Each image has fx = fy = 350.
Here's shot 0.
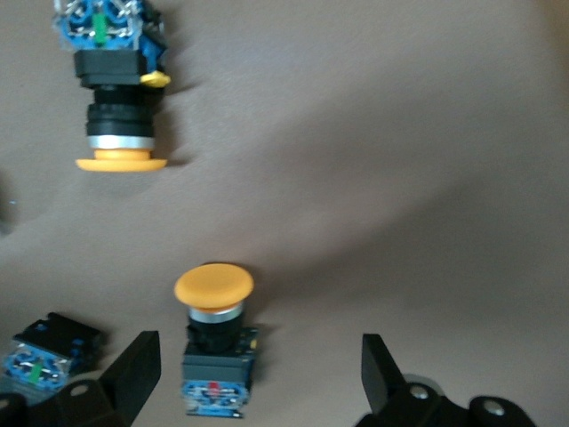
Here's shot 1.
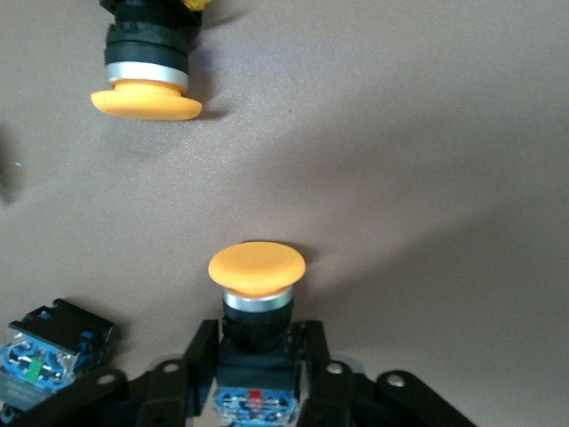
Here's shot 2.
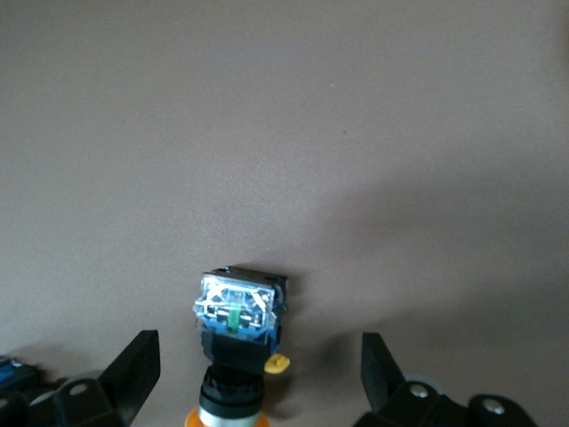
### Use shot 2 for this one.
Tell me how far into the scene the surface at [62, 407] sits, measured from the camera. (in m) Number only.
0.098

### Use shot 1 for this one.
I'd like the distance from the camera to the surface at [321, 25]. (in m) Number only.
0.138

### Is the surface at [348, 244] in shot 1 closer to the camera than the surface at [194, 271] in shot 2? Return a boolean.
true

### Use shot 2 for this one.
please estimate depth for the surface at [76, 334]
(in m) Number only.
0.202

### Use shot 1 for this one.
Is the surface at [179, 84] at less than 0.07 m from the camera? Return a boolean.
false

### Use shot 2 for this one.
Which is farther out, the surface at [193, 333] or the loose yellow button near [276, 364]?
surface at [193, 333]

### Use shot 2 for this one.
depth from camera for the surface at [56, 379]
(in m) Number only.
0.206

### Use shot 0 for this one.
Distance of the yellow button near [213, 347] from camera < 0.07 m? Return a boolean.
false

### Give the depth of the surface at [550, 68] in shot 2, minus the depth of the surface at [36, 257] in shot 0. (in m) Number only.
-0.057

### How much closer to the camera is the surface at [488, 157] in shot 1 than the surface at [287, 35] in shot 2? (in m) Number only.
0.030

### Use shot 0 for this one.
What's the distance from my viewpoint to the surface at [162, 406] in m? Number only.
0.223

